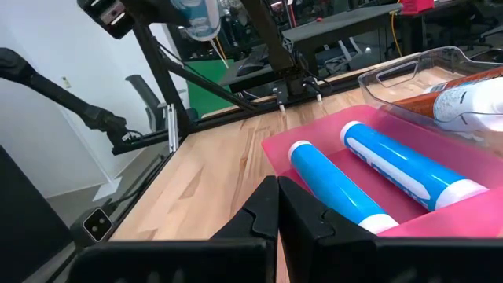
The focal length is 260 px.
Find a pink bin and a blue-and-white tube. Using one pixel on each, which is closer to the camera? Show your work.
Pink bin: pixel (470, 218), depth ≈ 18.9 cm
Blue-and-white tube: pixel (434, 185), depth ≈ 23.7 cm
Depths: 18.9 < 23.7
Closer to the camera: pink bin
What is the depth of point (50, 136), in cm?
258.4
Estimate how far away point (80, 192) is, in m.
2.92
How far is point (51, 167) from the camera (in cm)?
273.1
